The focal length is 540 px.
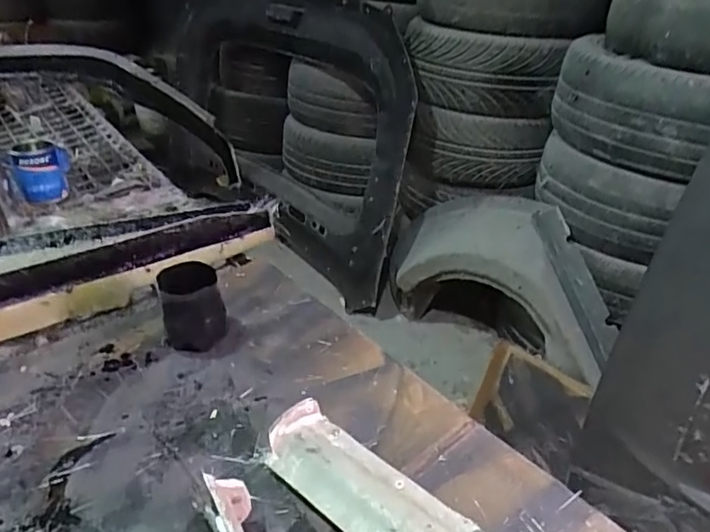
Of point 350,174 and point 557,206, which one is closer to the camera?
point 557,206

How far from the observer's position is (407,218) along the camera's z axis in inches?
83.90

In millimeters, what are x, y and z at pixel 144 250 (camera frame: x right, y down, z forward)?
(-398, -29, 1025)

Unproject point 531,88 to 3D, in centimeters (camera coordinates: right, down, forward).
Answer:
(58.0, -58.3, 177.9)

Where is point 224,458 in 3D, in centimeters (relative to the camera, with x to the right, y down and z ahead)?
(-17.8, 26.1, 73.7)

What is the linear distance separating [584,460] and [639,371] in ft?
0.78

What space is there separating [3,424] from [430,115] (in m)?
1.54

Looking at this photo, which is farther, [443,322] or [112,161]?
[443,322]

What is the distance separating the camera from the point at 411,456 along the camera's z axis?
2.381ft

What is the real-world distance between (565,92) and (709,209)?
69.8 cm

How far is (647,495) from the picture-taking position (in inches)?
40.94

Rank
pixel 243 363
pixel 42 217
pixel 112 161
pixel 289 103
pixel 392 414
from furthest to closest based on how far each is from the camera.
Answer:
pixel 289 103, pixel 112 161, pixel 42 217, pixel 243 363, pixel 392 414

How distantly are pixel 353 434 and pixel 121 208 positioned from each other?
2.888ft

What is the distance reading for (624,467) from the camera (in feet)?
3.56

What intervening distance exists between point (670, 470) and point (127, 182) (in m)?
1.40

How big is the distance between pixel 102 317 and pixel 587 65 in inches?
53.46

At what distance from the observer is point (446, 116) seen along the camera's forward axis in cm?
193.2

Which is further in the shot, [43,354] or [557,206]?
[557,206]

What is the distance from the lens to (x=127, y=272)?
100.4cm

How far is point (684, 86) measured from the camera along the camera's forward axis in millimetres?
1326

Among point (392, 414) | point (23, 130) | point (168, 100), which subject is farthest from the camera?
point (168, 100)

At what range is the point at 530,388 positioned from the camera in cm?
149.3

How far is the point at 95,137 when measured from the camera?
1.65 meters
